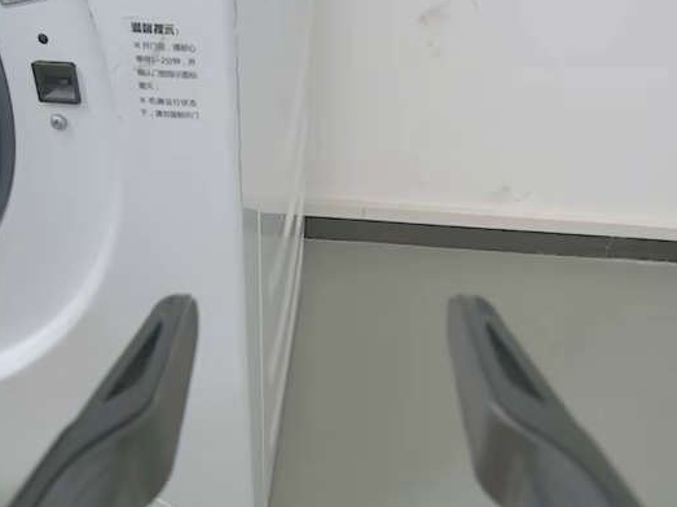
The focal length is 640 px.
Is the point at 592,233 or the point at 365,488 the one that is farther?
the point at 592,233

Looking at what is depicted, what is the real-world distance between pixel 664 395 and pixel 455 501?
1.086 ft

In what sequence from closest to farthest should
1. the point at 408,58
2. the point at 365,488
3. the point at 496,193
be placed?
1. the point at 365,488
2. the point at 408,58
3. the point at 496,193

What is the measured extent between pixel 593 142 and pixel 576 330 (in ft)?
0.90

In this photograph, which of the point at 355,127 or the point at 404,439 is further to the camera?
the point at 355,127

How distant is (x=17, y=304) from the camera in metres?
0.43

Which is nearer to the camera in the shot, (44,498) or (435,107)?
(44,498)

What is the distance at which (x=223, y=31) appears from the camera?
29.8 centimetres

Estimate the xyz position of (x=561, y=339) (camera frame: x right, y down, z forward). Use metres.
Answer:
(0.307, 0.119, 0.898)

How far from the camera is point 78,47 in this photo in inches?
12.72

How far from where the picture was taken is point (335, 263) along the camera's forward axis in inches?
40.40

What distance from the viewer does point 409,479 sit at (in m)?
0.70

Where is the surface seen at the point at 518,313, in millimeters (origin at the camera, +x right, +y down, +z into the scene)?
(258, 86, 936)

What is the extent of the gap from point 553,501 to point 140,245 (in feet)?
1.06

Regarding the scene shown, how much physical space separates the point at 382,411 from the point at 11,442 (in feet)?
1.40

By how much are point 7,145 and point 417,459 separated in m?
0.55

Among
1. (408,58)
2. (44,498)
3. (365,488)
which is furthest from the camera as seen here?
(408,58)

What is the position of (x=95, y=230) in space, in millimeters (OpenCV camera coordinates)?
(-147, -14, 381)

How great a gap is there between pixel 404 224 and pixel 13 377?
2.330ft

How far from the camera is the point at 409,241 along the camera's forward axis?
3.511 feet

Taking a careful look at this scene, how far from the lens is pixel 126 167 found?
0.34 m

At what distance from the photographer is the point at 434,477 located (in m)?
0.70

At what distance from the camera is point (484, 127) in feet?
3.11
